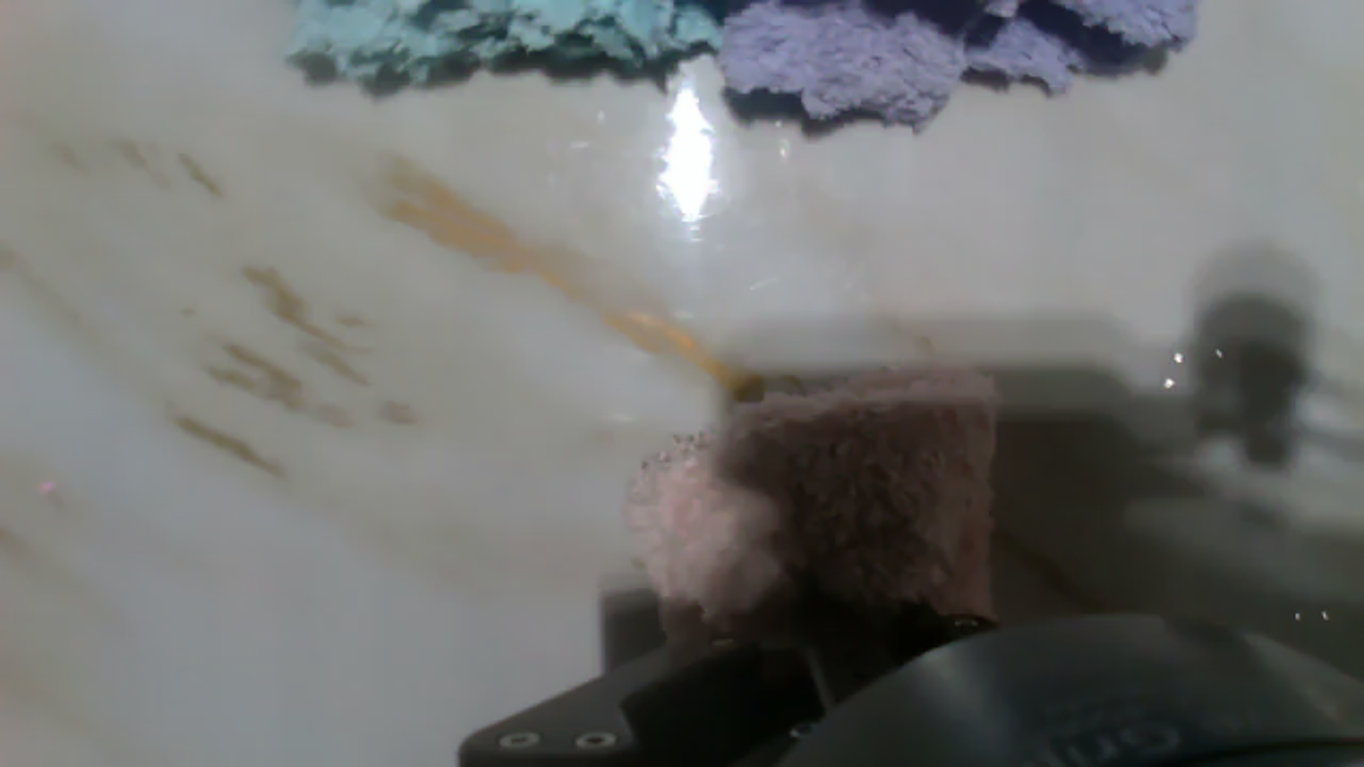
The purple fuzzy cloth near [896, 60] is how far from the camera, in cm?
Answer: 21.5 centimetres
